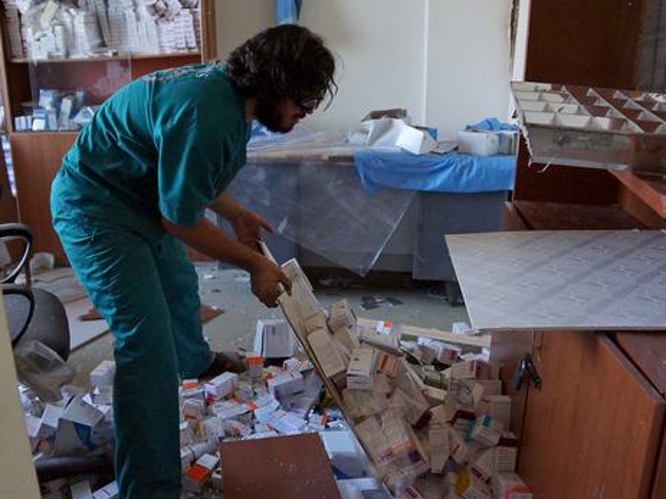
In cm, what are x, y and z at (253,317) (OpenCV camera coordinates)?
(-38, 32, 316)

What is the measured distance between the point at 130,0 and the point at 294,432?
2.73m

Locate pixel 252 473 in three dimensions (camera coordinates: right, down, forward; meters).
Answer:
(-0.22, 0.62, 1.83)

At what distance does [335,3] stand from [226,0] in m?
0.66

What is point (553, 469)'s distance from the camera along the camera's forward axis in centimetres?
145

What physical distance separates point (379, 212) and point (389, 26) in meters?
1.25

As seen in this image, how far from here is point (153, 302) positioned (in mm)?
1708

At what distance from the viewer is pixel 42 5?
3.78 meters

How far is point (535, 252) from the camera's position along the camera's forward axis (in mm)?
1565

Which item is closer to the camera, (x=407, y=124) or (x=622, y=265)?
(x=622, y=265)

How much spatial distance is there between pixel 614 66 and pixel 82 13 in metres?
2.99

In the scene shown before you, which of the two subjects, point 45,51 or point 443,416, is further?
point 45,51

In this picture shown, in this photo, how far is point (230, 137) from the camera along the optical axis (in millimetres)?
1539

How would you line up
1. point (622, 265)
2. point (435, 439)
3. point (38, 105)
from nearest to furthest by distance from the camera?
1. point (622, 265)
2. point (435, 439)
3. point (38, 105)

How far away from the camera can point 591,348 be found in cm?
124

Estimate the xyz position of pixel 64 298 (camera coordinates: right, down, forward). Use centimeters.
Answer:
(-138, 25, 341)

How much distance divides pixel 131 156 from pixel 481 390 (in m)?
1.22

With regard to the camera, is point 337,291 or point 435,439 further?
point 337,291

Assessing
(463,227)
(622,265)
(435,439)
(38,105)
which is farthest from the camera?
(38,105)

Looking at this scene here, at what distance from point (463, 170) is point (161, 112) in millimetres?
1908

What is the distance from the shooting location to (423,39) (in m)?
3.87

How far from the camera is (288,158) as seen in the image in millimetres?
3340

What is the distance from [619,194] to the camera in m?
2.02
